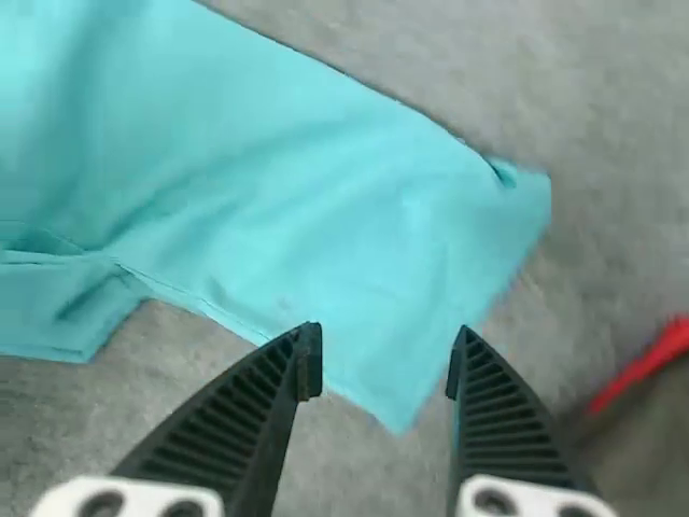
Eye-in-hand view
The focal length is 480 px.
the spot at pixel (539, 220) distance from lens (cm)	26.8
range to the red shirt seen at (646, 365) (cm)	28.1
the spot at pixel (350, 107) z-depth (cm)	25.4
